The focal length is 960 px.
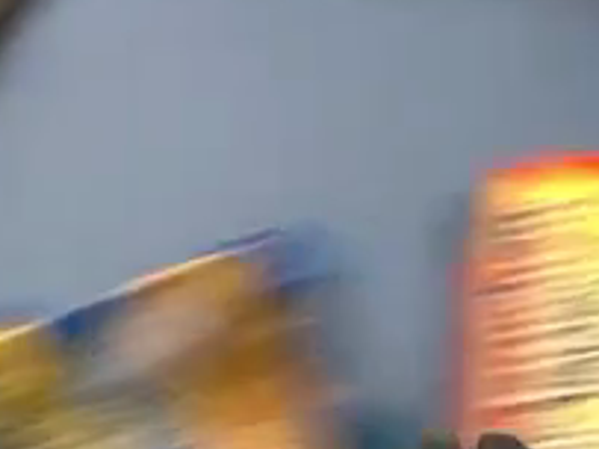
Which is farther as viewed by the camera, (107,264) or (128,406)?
(107,264)

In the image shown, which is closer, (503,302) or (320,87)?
(503,302)

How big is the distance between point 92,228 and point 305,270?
0.693 feet

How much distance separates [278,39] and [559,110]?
158 mm

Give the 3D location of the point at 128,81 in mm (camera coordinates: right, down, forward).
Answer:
(-88, -74, 521)

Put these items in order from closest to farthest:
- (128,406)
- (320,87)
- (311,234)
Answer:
1. (128,406)
2. (311,234)
3. (320,87)

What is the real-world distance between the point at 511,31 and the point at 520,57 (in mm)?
24

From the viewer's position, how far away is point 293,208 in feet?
1.435

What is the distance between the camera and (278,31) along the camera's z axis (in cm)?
53.5

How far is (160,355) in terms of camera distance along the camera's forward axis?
0.256 m

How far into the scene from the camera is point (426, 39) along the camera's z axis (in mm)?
514

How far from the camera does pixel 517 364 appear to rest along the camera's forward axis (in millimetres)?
260

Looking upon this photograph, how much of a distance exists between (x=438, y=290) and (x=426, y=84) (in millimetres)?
138

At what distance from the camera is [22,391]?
0.261m

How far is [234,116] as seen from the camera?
488 mm

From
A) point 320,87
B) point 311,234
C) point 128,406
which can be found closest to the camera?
point 128,406

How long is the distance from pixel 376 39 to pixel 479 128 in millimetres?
90

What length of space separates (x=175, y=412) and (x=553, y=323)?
0.107 metres

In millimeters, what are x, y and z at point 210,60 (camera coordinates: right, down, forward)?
(-45, -86, 523)

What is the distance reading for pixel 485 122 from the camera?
0.463m

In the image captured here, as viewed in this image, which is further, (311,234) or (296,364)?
(311,234)

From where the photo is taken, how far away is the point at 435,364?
368 mm

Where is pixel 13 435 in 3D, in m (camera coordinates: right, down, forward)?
(-0.077, 0.058, 0.263)
